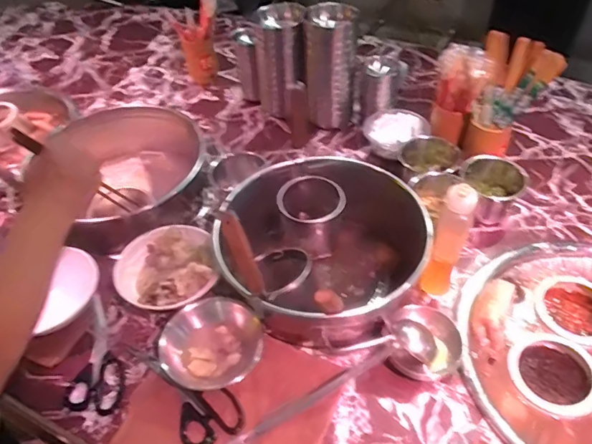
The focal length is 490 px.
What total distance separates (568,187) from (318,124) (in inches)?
22.69

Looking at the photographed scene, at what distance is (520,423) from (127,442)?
544 millimetres

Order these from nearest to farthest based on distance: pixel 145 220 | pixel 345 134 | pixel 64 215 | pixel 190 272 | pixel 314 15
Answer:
1. pixel 64 215
2. pixel 190 272
3. pixel 145 220
4. pixel 314 15
5. pixel 345 134

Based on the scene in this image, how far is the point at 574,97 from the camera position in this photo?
1.24m

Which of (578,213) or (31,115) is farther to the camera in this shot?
(31,115)

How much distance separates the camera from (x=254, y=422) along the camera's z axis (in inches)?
27.18

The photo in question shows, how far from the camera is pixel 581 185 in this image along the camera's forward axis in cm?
101.2

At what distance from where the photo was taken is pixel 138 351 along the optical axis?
0.78 meters

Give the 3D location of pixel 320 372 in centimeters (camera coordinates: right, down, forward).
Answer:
(3.6, 22.7, 73.3)

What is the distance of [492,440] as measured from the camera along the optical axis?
66.1cm

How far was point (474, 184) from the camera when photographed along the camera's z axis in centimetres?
101.6

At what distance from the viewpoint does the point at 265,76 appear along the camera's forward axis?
1.16 meters

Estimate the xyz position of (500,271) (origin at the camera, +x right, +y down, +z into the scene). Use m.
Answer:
(0.358, 0.087, 0.849)

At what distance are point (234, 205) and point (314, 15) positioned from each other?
46.0 cm

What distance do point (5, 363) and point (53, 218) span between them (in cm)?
21.2

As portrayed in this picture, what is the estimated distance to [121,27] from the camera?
1707mm

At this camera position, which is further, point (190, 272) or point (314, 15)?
point (314, 15)

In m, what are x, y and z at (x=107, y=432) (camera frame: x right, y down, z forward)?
(-0.271, 0.302, 0.697)

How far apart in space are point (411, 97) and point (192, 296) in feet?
2.65

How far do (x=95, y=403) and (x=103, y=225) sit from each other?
0.31 metres

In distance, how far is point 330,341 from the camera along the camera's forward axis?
743 millimetres

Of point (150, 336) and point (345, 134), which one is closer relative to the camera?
point (150, 336)

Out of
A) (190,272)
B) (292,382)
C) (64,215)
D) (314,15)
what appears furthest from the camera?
(314,15)
